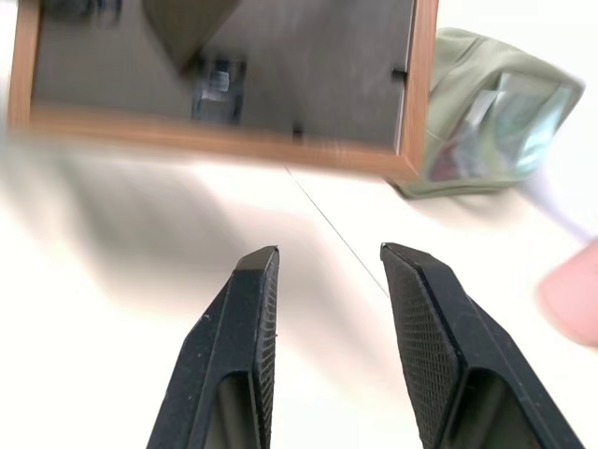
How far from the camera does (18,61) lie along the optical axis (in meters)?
0.14

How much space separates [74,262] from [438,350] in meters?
0.21

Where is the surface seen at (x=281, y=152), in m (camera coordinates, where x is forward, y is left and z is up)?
(0.147, 0.005, 0.029)

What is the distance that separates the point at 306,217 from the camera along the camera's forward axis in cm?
32.0

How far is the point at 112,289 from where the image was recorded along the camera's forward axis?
208mm

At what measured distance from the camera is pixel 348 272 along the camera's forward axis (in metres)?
0.29

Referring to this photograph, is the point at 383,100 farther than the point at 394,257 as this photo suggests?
Yes

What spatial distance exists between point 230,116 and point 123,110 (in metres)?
0.04

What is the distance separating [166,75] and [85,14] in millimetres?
39

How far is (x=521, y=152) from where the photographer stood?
43.4cm

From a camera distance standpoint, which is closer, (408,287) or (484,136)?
(408,287)

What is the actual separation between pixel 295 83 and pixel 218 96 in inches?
1.22

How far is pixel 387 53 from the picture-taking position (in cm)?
14.8

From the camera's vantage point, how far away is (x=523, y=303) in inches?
14.69

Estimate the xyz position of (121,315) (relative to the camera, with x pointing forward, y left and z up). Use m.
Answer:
(0.200, 0.094, -0.050)

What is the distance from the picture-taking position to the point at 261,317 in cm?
6.7

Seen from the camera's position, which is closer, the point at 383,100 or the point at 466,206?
the point at 383,100

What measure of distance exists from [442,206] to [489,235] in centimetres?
6.9

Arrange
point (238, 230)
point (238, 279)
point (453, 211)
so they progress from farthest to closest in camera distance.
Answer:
point (453, 211) > point (238, 230) > point (238, 279)

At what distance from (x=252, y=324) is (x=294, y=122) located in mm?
101

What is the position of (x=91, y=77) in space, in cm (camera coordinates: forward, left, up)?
(14.3, 8.0, 5.8)

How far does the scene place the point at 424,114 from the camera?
15.2cm

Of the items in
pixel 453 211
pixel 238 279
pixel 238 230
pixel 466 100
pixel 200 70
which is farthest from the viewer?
pixel 453 211
